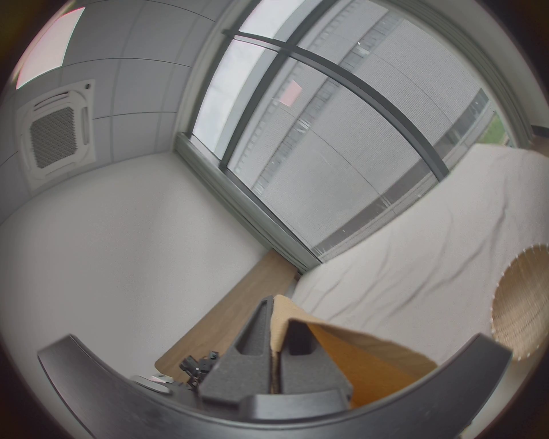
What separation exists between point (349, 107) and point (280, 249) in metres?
1.445

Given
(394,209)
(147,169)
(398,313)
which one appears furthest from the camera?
(147,169)

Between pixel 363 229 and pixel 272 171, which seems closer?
pixel 363 229

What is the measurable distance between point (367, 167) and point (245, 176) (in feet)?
4.086

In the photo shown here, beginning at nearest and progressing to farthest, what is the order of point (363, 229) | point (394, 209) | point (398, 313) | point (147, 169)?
point (398, 313), point (394, 209), point (363, 229), point (147, 169)

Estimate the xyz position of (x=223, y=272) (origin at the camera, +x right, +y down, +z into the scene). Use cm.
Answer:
(-44.5, 45.9, 121.8)

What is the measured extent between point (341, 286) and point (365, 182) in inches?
32.37

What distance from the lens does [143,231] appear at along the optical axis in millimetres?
1026

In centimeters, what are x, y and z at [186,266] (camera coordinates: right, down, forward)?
(-72.3, 37.6, 107.8)

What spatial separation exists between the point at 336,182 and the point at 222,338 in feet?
4.962

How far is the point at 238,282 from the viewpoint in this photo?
1.199 m

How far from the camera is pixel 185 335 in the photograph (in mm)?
740

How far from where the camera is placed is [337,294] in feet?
2.737

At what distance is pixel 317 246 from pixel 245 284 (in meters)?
0.826

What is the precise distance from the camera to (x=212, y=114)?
1513 mm

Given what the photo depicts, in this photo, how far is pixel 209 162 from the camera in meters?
1.577

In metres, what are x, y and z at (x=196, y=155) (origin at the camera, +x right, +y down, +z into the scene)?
(-0.956, -0.791, 1.593)

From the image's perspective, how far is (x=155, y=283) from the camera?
862mm

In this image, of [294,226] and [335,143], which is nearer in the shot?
[335,143]

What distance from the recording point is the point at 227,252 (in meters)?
1.373

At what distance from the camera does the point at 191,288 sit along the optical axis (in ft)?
3.242

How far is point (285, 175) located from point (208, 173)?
905mm

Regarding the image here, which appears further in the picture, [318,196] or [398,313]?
[318,196]
